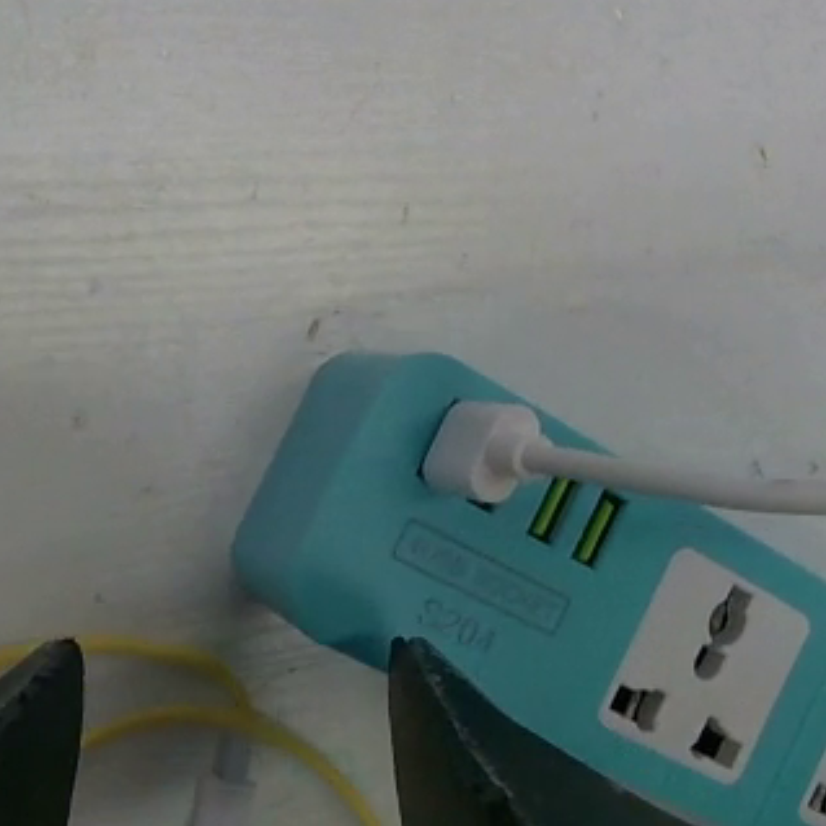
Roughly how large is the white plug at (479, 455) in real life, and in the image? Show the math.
Physical size ~ 1.4 cm
Edges: (468, 499), (494, 404)
Size in pixels = sqrt((494 - 468)**2 + (499 - 404)**2) = 98 px
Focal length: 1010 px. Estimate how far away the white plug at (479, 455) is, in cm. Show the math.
Distance from the camera = focal length * physical size / size in pixels = 1010 * 1.4 / 98 = 14.4 cm
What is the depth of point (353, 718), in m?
0.189
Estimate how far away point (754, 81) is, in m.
0.200
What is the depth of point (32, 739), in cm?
11.7
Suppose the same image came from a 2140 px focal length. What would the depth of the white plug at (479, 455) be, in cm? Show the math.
Distance from the camera = focal length * physical size / size in pixels = 2140 * 1.4 / 98 = 30.6 cm
